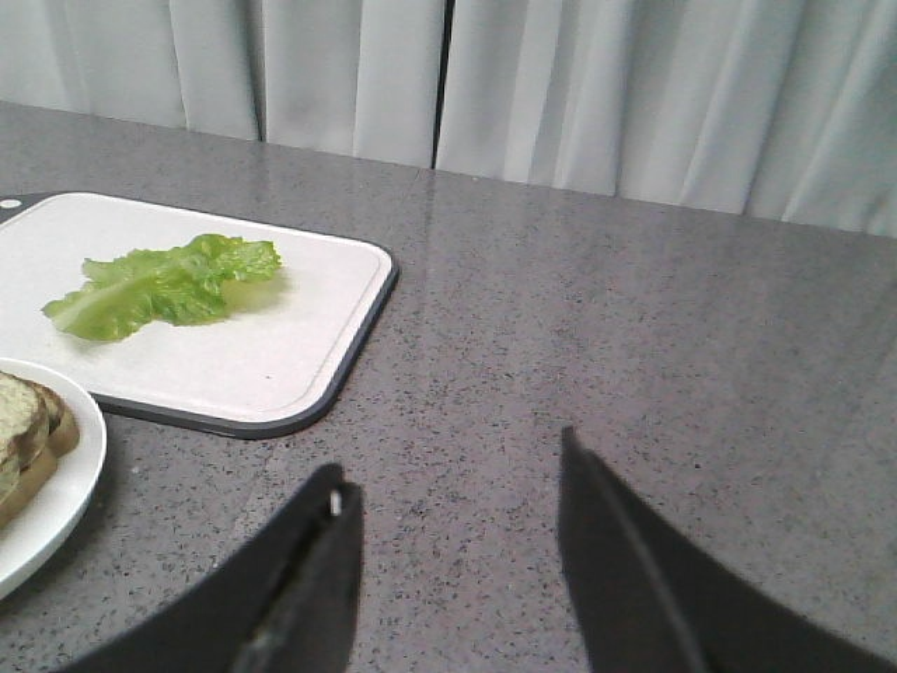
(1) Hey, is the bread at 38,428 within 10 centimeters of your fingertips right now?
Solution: No.
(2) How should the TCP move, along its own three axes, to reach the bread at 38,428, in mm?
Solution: The fingertips will meet the bread at 38,428 after a gripper-frame move of 196 millimeters to the left, 92 millimeters down and 191 millimeters forward.
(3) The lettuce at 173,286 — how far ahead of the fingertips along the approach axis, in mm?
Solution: 350 millimeters more.
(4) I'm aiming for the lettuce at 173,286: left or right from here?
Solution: It's left for the lettuce at 173,286.
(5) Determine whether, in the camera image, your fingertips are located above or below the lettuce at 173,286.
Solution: The fingertips appear below the lettuce at 173,286 in the camera image.
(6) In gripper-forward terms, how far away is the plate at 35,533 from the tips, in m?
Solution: Close to 0.156 meters.
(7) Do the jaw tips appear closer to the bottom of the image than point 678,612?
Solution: No.
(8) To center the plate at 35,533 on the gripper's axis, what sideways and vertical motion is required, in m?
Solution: The in-plane displacement from the gripper axis to the plate at 35,533 amounts to 0.185 meters to the left and 0.125 meters down.
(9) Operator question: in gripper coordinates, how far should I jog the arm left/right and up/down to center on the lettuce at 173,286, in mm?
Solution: The gripper should go 190 millimeters to the left and 73 millimeters down.
